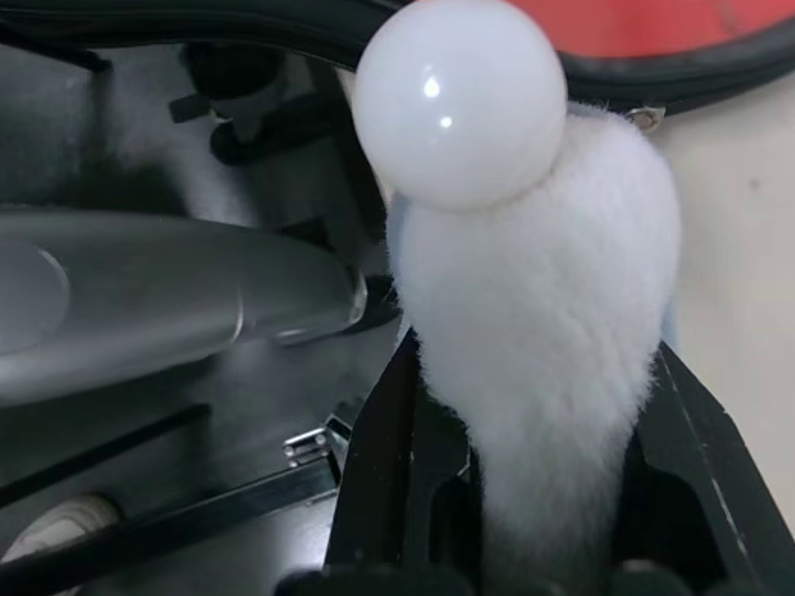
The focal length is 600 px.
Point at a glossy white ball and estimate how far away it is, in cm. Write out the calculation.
Location: (459, 96)
Edges: (356, 123), (564, 78)
Size in the image = √((564 − 356)² + (123 − 78)²) = 213 px
Physical size ≈ 2.2 cm
Depth = focal length × physical size ÷ size in the image = 600 × 2.2 ÷ 213 = 6.2 cm
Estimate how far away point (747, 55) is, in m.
0.162
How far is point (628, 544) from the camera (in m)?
0.066
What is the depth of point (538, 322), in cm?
6.2
